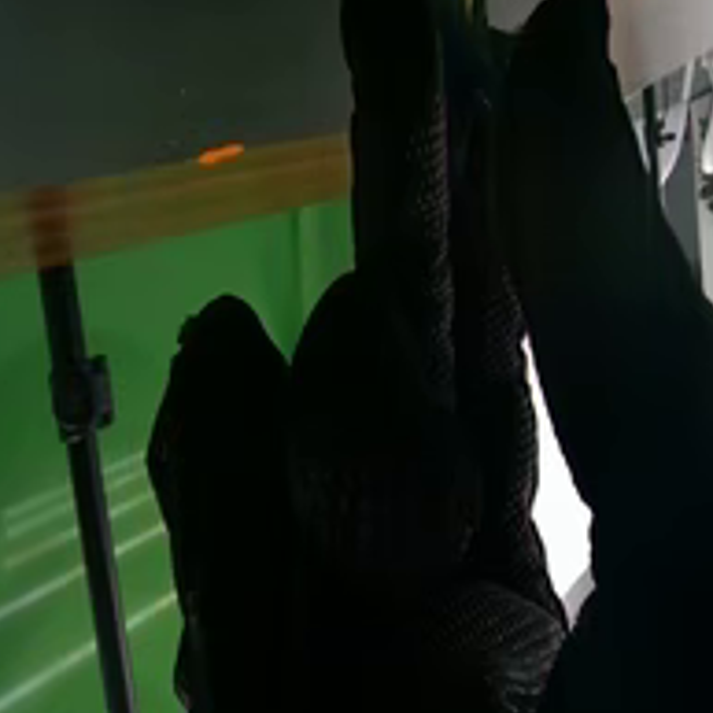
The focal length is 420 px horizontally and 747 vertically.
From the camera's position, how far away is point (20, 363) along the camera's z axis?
3.176 ft

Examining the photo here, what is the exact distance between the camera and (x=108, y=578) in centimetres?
32.1

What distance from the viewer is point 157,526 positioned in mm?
1106

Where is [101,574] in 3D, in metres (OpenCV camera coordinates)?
(-0.193, 0.093, 0.319)

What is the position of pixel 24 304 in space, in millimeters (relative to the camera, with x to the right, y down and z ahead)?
(-769, -68, 974)

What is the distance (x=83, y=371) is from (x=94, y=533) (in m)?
0.07

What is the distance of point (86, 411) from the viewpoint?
12.22 inches

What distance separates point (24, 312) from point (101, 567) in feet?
2.90

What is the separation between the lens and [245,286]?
1267 millimetres

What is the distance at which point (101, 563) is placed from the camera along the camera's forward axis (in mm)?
318

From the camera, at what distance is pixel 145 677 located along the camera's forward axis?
108.7 centimetres

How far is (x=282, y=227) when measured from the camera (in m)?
1.35

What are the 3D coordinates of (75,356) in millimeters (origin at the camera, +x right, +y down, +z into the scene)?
(-207, 0, 310)

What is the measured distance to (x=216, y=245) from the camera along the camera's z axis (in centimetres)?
121.8

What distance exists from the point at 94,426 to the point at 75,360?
0.099 feet
